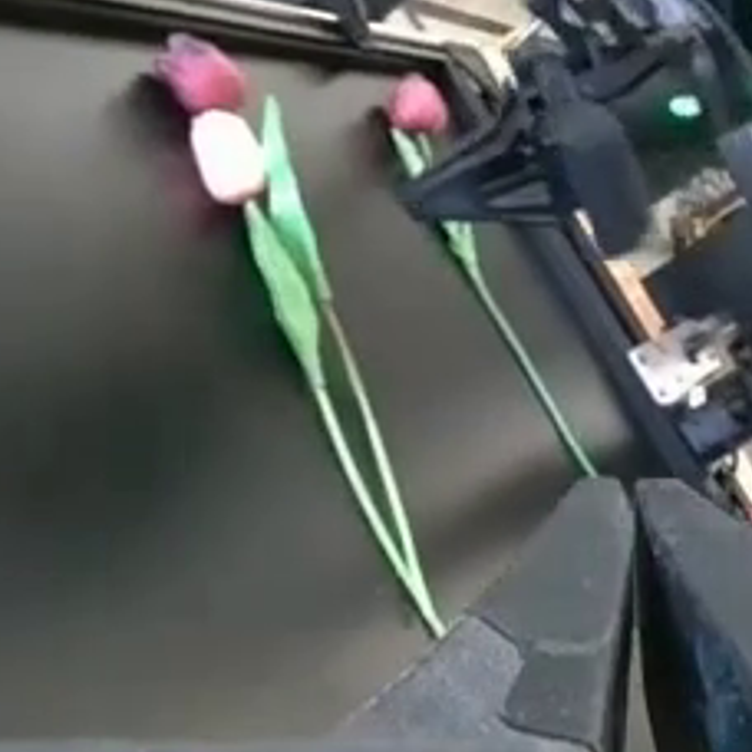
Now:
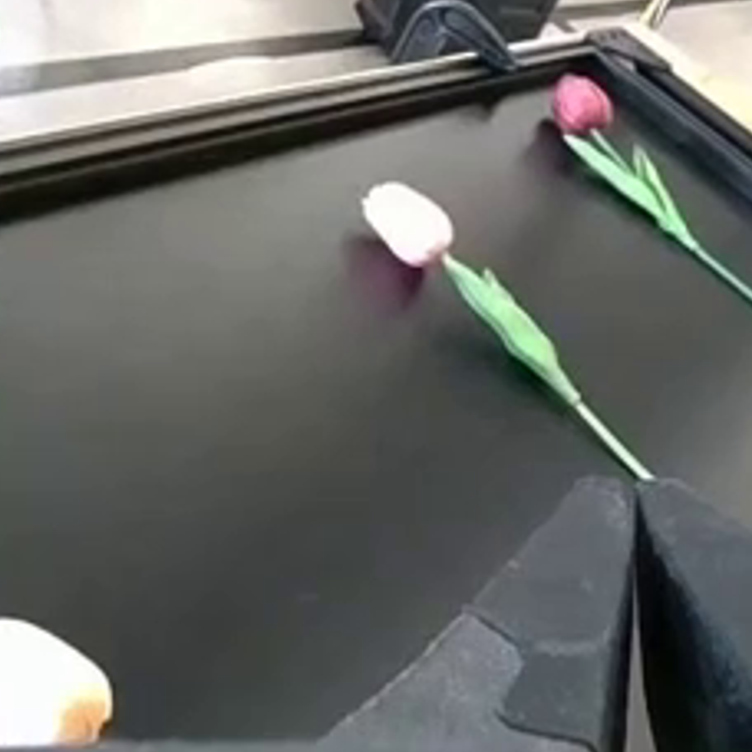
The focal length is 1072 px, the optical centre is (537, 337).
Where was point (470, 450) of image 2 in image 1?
[205, 400]
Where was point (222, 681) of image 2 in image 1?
out of view
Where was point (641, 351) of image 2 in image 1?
[398, 358]
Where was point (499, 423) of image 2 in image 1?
[242, 383]
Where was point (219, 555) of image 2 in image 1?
out of view
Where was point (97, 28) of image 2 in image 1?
out of view
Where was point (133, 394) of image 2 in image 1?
out of view
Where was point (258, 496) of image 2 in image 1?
out of view
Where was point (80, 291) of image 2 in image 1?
out of view
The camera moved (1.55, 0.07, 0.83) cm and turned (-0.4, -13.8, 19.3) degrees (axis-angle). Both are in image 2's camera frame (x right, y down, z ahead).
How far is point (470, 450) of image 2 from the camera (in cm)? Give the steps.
Match in image 1: (205, 400)
Lens distortion: small
With the camera's turn undone = (205, 400) rotated by (0.4, 13.8, -19.3) degrees = (505, 450)
Shift in x = 505 − 470 = 35 px
Pixels from centre = 505 − 537 = -32 px
Depth = (focal length × move right − pixels from centre × move ahead) / shift = (1072 × 1.55 − (-32) × 0.83) / 35 = (1661.6 − (-26.56)) / 35 = 1688.16 / 35 = 48.2 cm
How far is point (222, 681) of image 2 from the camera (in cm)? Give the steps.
Match in image 1: out of view, so can't triangulate
Depth by eye ≈ 35.1 cm
